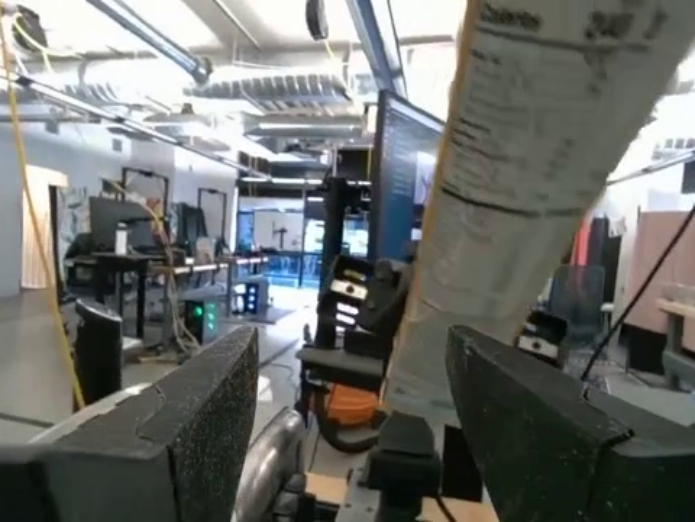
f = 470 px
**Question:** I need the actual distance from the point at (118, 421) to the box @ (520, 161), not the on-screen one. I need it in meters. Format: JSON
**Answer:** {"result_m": 0.105}

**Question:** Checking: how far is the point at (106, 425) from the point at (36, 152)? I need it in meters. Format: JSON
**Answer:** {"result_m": 5.932}

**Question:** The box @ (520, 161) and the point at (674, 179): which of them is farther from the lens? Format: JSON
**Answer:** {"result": "point at (674, 179)"}

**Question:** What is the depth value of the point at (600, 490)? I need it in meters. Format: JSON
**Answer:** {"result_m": 0.063}

